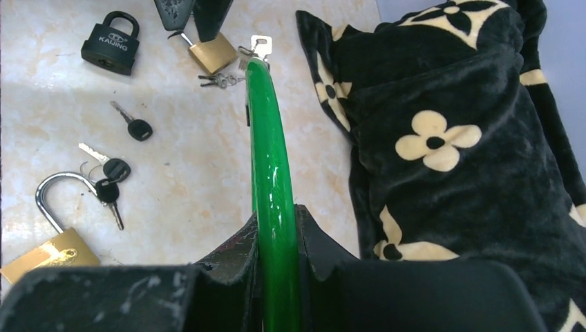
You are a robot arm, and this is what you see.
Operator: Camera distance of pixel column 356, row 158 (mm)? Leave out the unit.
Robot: 571
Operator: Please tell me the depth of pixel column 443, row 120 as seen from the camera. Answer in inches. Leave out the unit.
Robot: 17.4
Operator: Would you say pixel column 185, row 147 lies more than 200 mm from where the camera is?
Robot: Yes.
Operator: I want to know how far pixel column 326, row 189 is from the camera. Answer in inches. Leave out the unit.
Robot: 21.0
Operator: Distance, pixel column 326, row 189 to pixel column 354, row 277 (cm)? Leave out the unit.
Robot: 49.9
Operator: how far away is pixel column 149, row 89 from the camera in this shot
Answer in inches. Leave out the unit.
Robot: 16.2
